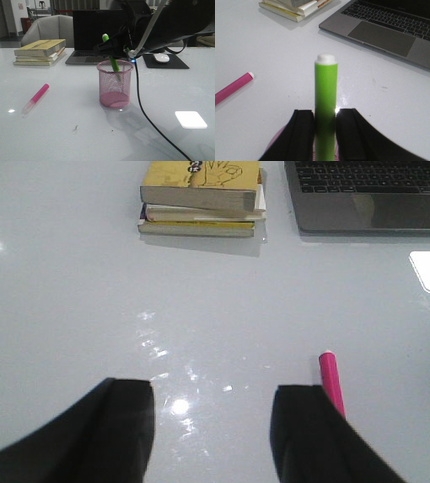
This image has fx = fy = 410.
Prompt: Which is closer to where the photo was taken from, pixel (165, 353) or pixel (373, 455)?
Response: The closer one is pixel (373, 455).

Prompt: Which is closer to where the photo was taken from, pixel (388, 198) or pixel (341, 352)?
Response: The closer one is pixel (341, 352).

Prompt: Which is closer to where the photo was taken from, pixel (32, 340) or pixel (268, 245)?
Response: The closer one is pixel (32, 340).

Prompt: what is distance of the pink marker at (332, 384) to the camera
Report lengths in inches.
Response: About 14.9 inches from the camera.

